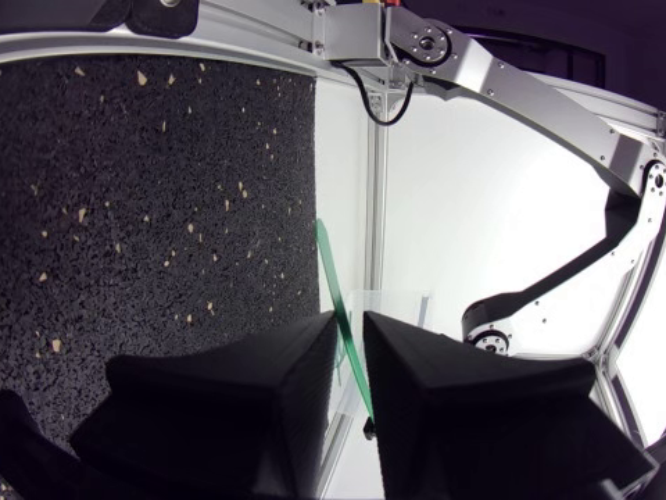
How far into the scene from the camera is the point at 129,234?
0.132 metres

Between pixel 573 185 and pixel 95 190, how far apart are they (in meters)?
0.823

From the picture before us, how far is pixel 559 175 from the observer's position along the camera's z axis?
22.75 inches

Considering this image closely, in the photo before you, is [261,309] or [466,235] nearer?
[261,309]

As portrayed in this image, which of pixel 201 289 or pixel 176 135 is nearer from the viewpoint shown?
pixel 176 135

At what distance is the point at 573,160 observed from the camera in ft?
1.802

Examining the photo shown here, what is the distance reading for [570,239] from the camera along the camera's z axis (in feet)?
2.051

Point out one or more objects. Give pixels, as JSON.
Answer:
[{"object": "tie", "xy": [326, 257]}]

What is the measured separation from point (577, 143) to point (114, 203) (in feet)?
1.104

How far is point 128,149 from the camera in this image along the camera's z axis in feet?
0.399

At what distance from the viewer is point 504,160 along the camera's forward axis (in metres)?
0.612

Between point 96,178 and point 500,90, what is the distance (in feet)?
0.934

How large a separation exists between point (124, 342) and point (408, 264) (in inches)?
28.48

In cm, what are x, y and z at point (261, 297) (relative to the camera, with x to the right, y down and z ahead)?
(-6.3, 4.3, 27.3)

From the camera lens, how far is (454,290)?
0.784 metres

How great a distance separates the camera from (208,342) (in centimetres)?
20.4

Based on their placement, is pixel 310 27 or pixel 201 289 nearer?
pixel 201 289

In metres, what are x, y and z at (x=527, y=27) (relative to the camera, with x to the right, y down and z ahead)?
(1.565, -1.813, 1.720)
